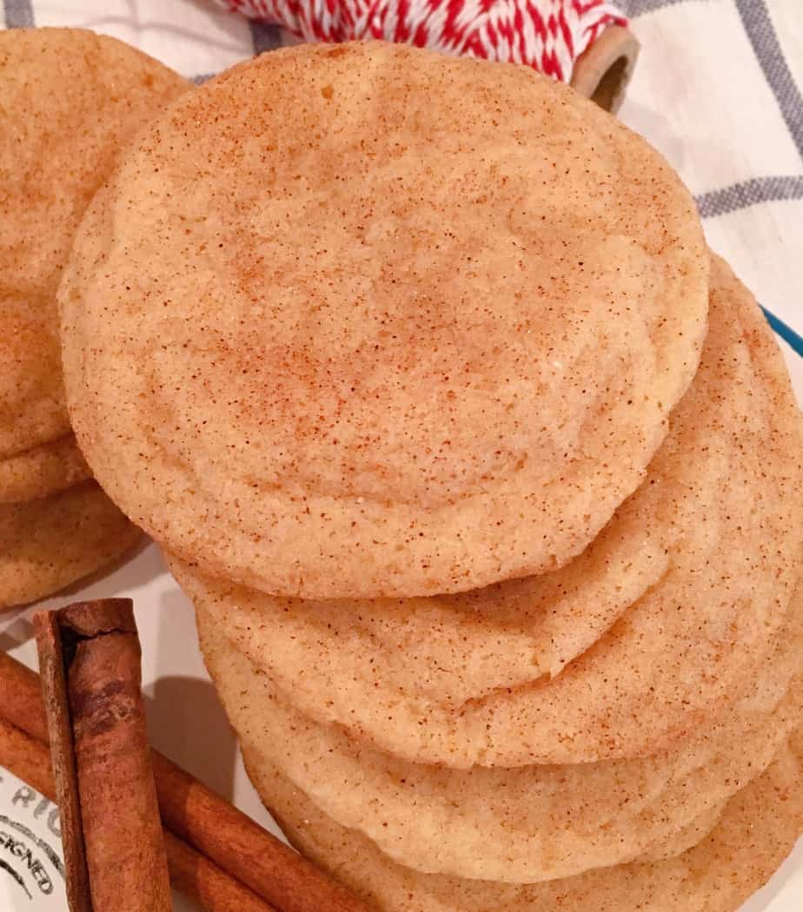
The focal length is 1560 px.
Operator: Camera distance of the wooden spool end located at (607, 68)?
Robot: about 29.7 cm
Operator: What depth does the camera see the round cookie located at (381, 320) at?
Robot: about 20.4 cm
Operator: How far is the wooden spool end located at (607, 68) to the round cookie located at (381, 320)?
Robot: about 11.6 cm
Operator: In this picture, how far from the camera is the surface at (577, 509)?
Robot: about 19.3 cm
Operator: Depth of the surface at (363, 611) from the viewer?
Robot: about 20.4 cm
Operator: Distance, the surface at (382, 700) to the surface at (577, 509)?
Robot: about 3.5 cm
